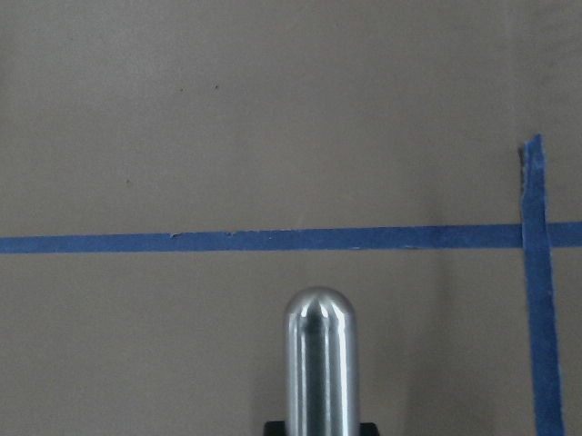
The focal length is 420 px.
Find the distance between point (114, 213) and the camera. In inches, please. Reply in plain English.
9.1 inches, roughly.

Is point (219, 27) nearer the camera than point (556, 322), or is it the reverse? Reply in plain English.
Point (556, 322) is closest.

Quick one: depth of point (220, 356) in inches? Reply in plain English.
Close to 8.0 inches.

